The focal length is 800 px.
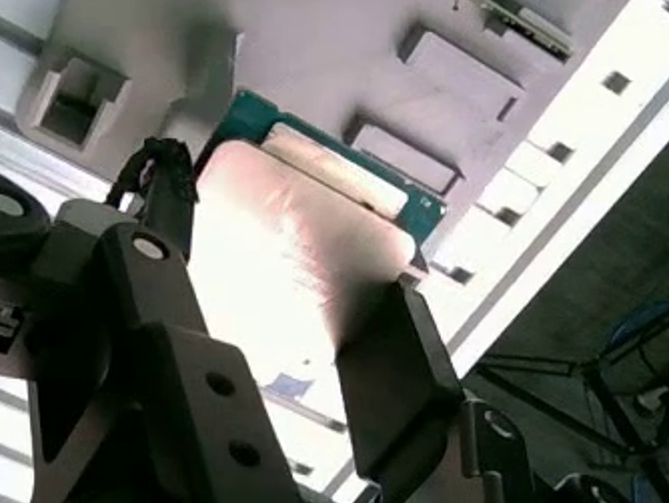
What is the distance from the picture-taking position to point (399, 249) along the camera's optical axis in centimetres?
15.3

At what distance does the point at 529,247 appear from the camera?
1.429ft

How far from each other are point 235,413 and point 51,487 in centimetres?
3.1

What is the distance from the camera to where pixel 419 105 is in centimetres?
38.4

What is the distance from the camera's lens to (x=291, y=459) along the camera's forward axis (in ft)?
1.60

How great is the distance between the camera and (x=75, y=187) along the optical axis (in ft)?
1.29

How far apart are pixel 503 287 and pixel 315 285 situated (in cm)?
30.7

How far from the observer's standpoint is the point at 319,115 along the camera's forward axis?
38.3cm

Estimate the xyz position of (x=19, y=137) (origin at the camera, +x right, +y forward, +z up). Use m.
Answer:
(-0.154, 0.377, 0.056)

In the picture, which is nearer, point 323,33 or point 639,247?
point 323,33

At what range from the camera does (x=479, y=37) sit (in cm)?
37.4

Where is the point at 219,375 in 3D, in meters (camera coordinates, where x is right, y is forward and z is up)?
(-0.013, 0.089, -0.014)

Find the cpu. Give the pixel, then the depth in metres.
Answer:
[289,245], 0.149 metres

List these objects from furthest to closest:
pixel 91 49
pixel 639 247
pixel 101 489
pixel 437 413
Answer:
pixel 639 247
pixel 91 49
pixel 437 413
pixel 101 489

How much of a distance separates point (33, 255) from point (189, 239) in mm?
27

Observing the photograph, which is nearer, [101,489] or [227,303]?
[101,489]

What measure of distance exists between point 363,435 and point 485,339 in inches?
12.82

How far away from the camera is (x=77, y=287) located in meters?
0.10
